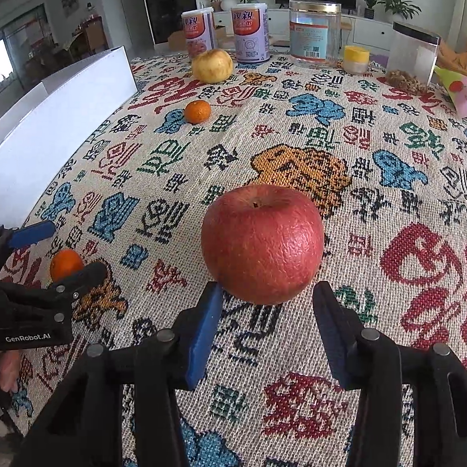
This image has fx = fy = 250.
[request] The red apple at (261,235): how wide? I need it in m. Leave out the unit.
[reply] 0.061
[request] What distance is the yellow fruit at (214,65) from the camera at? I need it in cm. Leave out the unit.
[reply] 30.0
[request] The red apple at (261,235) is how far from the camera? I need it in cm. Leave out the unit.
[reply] 10.6
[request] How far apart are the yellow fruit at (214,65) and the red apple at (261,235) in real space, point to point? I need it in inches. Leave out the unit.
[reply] 12.3
